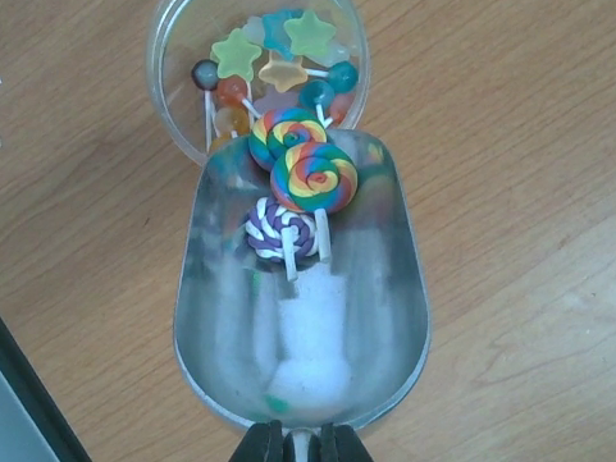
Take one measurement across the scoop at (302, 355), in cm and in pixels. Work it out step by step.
Real size ≈ 5.7 cm
Endpoints: (180, 364), (427, 346)
Apparent size = √((427 − 180)² + (364 − 346)²) = 248 px
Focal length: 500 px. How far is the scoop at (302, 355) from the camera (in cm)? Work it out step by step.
Distance = focal length × real size ÷ apparent size = 500 × 5.7 ÷ 248 = 11.5 cm
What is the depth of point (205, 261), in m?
0.132
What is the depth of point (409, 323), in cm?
11.8
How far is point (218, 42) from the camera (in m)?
0.232
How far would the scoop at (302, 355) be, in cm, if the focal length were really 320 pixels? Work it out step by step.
Distance = focal length × real size ÷ apparent size = 320 × 5.7 ÷ 248 = 7.4 cm
